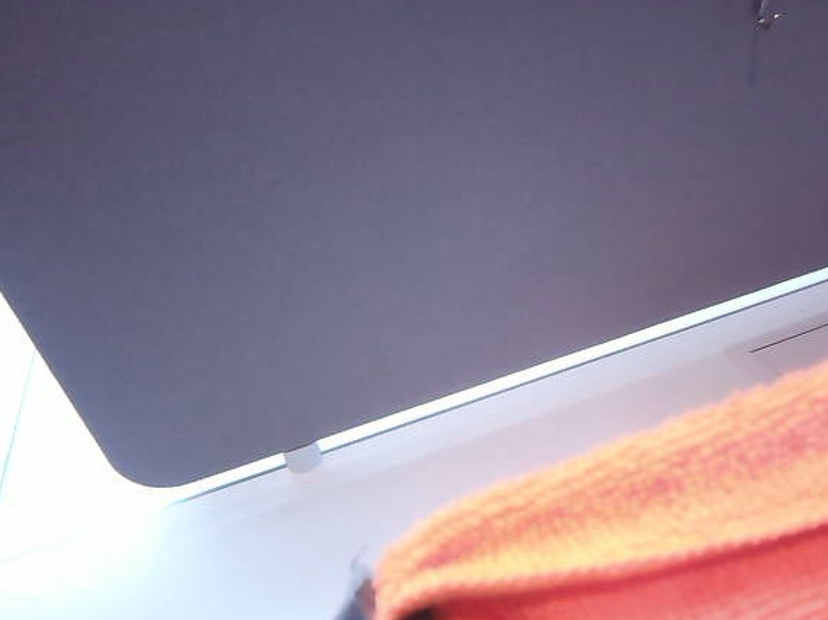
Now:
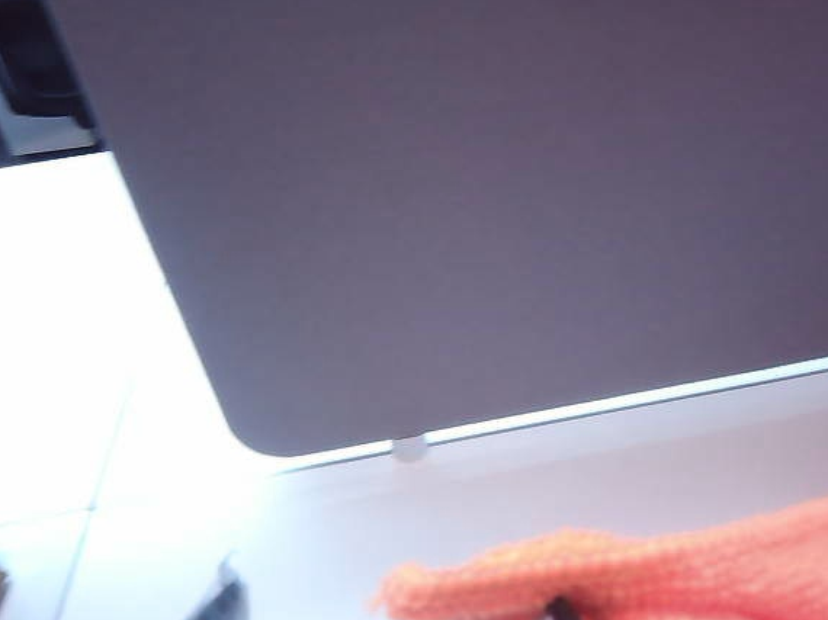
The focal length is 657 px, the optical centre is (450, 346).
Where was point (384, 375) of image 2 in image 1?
[262, 390]
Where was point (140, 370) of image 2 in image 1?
[17, 423]
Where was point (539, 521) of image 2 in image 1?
[433, 508]
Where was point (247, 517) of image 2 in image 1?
[142, 553]
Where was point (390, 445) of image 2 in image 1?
[282, 458]
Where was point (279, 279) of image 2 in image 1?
[135, 309]
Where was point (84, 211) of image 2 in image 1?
out of view
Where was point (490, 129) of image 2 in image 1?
[323, 141]
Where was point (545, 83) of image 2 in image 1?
[369, 92]
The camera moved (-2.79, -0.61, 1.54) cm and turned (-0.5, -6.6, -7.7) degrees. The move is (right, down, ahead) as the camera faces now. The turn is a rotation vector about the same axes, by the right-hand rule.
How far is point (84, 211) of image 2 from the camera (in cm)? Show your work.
Match in image 1: out of view, so can't triangulate
Depth by eye ≈ 78.6 cm
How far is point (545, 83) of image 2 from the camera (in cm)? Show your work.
Match in image 1: (369, 92)
Lens distortion: small
Without the rotation = (369, 92) rotated by (0.5, 6.6, 7.7) degrees = (480, 83)
Parallax in x = 480 − 545 = -65 px
Pixels from centre = 480 − 450 = 30 px
Depth = (focal length × move right − pixels from centre × move ahead) ÷ parallax = (657 × (-2.79) − 30 × 1.54) ÷ (-65) = (-1833.03 − 46.2) ÷ (-65) = -1879.23 ÷ (-65) = 28.9 cm
